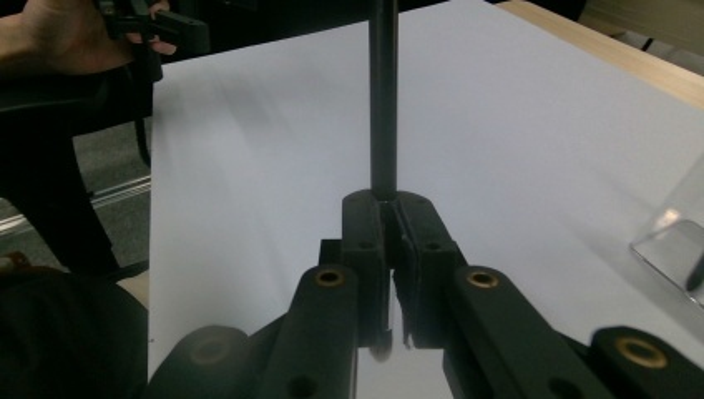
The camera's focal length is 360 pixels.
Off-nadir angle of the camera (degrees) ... 43°
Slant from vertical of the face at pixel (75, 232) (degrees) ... 0°
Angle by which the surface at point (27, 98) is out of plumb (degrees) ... 75°
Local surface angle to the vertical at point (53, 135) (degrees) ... 26°
